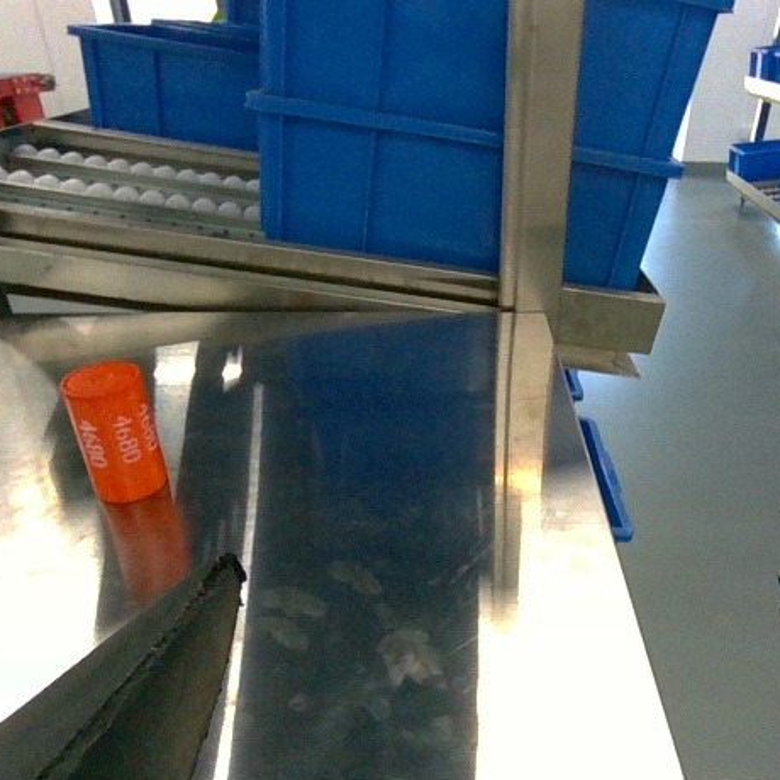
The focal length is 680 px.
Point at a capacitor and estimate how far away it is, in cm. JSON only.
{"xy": [116, 433], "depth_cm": 42.1}
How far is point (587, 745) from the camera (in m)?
0.30
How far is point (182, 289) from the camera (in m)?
0.74
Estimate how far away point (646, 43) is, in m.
0.68
